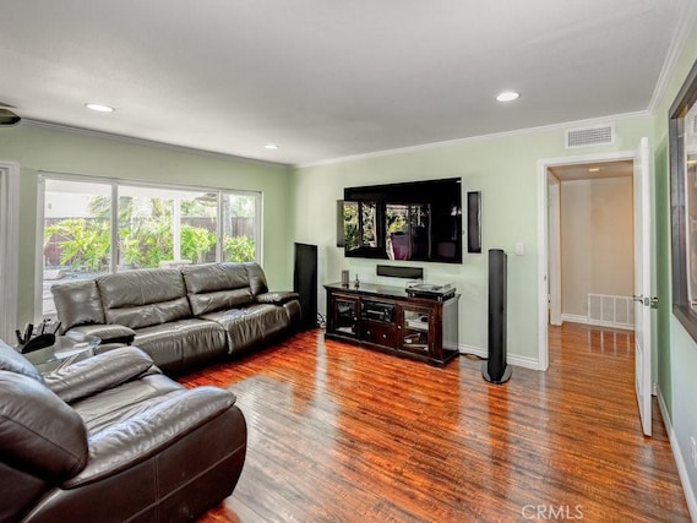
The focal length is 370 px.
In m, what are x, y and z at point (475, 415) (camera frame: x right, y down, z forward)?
(0.94, 1.14, 2.72)

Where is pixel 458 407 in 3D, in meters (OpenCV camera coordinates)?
(0.86, 1.13, 2.86)

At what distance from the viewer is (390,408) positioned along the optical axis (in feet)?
9.44

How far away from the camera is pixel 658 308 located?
2.82 m

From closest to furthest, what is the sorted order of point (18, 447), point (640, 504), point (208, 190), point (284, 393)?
point (18, 447)
point (640, 504)
point (284, 393)
point (208, 190)

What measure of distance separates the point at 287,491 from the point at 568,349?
370 centimetres

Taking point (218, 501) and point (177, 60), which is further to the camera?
point (177, 60)

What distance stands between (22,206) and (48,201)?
0.82ft

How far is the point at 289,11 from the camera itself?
178 cm

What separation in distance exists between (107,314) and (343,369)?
2.35 meters

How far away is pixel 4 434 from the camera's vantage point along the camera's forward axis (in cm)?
114

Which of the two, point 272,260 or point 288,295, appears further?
point 272,260

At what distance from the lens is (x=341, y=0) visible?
1.68m

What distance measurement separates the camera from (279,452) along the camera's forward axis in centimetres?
233

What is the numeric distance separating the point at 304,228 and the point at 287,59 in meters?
3.64

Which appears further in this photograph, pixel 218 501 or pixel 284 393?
pixel 284 393

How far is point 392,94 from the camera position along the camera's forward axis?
280 centimetres

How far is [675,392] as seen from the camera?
2138mm

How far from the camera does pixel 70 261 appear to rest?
4.05 m

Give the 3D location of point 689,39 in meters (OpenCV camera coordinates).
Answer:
(1.72, -1.12, 1.81)

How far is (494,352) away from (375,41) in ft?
8.80

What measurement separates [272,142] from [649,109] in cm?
365

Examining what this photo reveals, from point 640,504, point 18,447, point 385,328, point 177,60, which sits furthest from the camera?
point 385,328
